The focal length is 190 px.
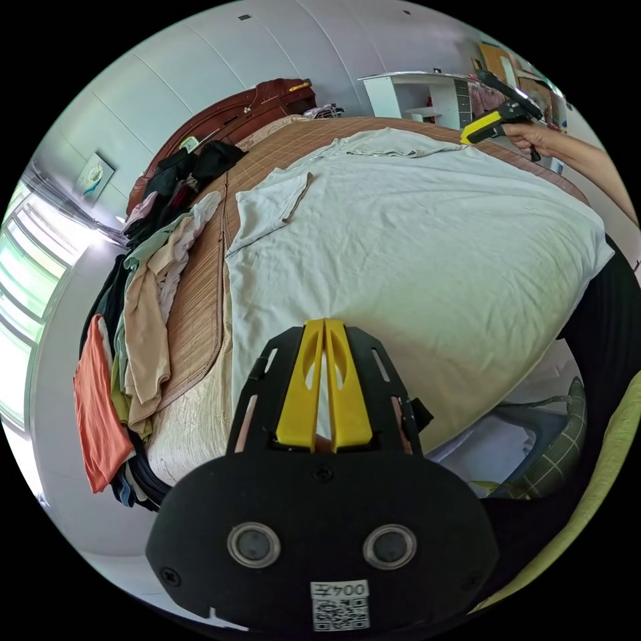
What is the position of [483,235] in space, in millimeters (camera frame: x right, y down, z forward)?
(214, -122, 180)

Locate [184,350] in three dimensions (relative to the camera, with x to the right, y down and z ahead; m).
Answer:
(-0.310, 0.052, 0.350)

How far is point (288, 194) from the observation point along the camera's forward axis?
426mm

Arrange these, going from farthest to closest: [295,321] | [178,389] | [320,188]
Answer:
[320,188] → [178,389] → [295,321]

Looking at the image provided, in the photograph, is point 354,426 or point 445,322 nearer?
point 354,426

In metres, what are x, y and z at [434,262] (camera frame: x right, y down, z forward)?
(0.133, -0.077, 0.198)

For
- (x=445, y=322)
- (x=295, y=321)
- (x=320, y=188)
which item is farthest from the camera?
(x=320, y=188)

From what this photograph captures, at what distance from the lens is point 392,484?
4.2 centimetres

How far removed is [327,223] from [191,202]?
5.091 ft

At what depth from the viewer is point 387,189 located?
0.996 feet

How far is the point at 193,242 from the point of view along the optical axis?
556 millimetres

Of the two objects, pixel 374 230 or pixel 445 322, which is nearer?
pixel 445 322

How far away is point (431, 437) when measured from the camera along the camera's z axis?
0.430 feet

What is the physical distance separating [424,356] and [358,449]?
126 mm

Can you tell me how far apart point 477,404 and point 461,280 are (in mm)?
129

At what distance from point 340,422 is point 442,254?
23.0cm

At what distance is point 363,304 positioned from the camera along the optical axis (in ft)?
0.705

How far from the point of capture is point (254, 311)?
284mm

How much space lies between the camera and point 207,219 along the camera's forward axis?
0.609 m

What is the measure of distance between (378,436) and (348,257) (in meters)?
0.247

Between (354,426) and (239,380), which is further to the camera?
(239,380)

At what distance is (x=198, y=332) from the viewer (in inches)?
13.62

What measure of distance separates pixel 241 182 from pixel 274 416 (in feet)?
3.380
